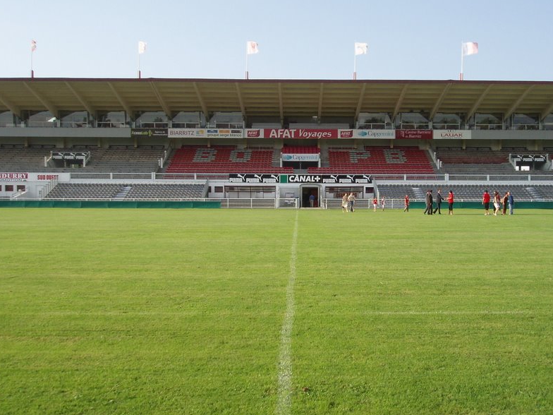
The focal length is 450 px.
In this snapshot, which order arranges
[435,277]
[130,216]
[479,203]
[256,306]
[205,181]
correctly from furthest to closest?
[205,181], [479,203], [130,216], [435,277], [256,306]

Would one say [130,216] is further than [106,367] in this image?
Yes

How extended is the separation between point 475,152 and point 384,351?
56.9m

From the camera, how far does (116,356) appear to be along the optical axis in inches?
177

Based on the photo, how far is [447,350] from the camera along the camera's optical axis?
448 cm

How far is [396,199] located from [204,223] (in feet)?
87.2

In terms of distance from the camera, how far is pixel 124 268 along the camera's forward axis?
9.12 m

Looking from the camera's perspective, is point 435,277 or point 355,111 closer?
point 435,277

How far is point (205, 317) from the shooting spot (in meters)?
5.72

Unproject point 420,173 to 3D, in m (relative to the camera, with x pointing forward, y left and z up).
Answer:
(50.25, -16.35, 3.81)

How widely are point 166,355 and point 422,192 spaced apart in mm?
45040

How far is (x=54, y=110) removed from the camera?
5542 cm

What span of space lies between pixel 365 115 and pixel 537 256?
157 ft

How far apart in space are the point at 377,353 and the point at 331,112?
53381 mm

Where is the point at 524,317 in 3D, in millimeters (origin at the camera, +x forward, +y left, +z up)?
(5575, -3190, -1410)

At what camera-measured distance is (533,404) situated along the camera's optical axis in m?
3.36

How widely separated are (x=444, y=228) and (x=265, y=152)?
130ft

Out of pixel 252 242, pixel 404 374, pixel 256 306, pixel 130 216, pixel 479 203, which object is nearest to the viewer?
pixel 404 374

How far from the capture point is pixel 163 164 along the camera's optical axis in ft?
179

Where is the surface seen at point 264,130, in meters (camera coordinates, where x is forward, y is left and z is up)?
(54.96, 1.37, 9.33)

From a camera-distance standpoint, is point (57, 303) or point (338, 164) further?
point (338, 164)

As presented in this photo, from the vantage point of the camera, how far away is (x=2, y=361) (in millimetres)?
4402

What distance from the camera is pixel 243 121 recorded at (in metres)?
55.7
